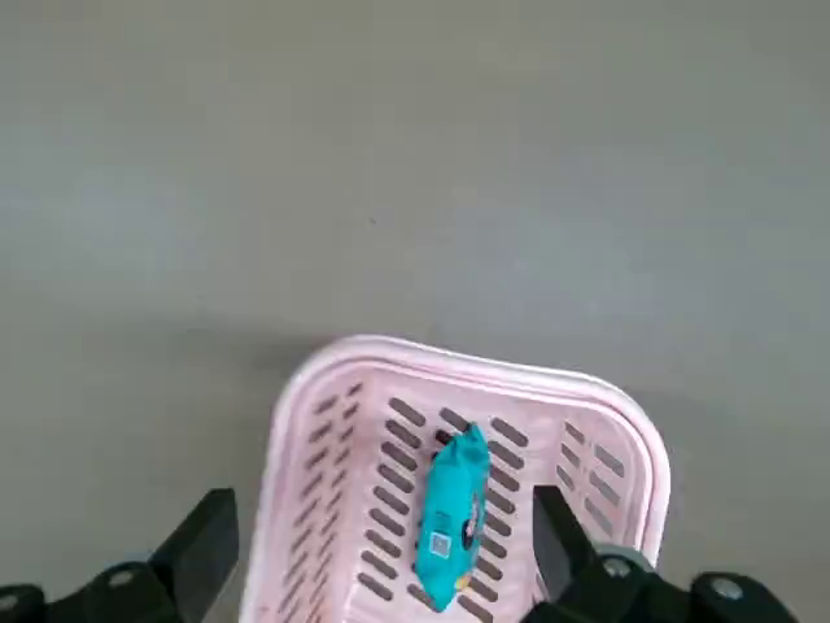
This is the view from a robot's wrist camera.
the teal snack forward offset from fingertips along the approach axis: 18.4 centimeters.
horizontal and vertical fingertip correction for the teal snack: Right 3.1 centimeters, down 11.0 centimeters.
